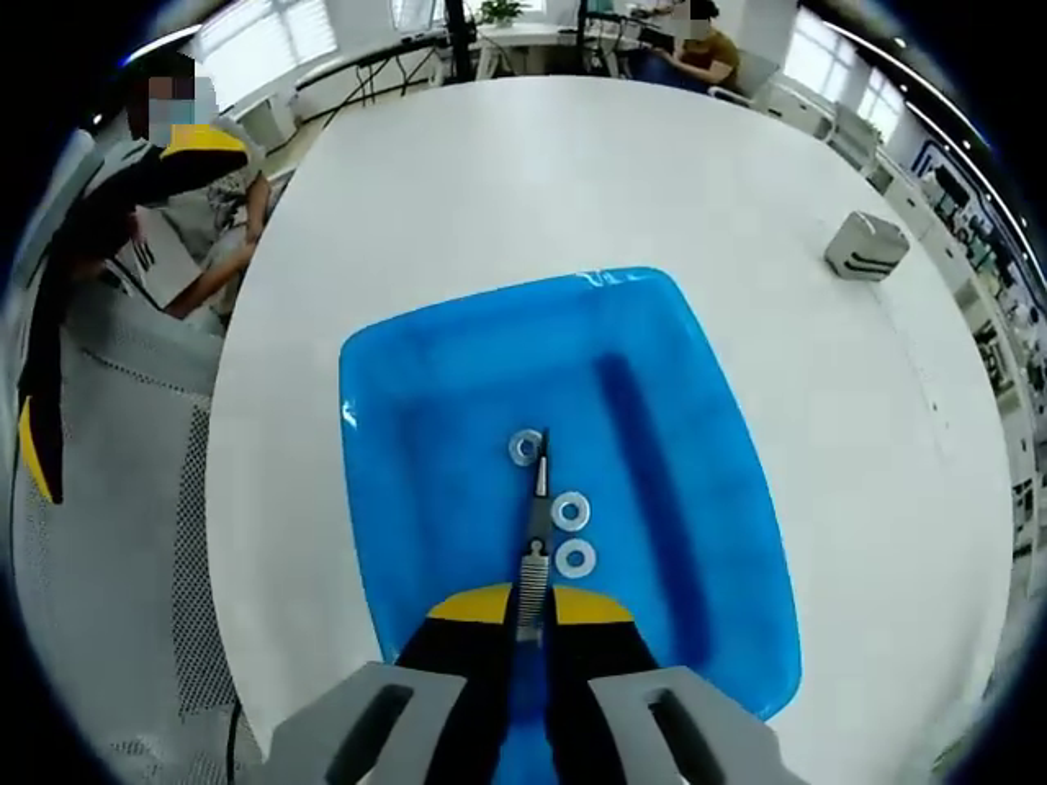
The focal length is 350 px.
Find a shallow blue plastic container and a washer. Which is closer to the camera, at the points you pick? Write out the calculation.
Shallow blue plastic container: at (597, 358), depth: about 15.4 cm
Washer: at (573, 524), depth: about 13.1 cm
Comparison: 13.1 < 15.4
Answer: washer
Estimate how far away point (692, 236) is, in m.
0.196
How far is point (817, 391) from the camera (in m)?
0.155
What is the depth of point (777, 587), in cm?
7.7
